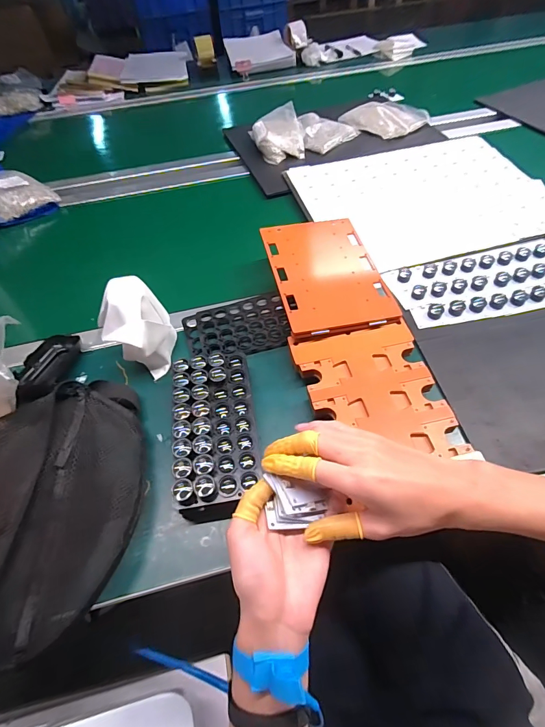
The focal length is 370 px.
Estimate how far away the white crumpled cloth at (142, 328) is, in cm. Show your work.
Opposite edges: (110, 279), (156, 380)
Real size ≈ 15.3 cm
Size in pixels = √((156 - 110)² + (380 - 279)²) = 111 px
Depth = focal length · real size / size in pixels = 370 · 15.3 / 111 = 51.0 cm
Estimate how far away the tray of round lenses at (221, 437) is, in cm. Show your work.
Opposite edges: (215, 354), (214, 521)
Real size ≈ 20.5 cm
Size in pixels = √((215 - 214)² + (521 - 354)²) = 167 px
Depth = focal length · real size / size in pixels = 370 · 20.5 / 167 = 45.4 cm
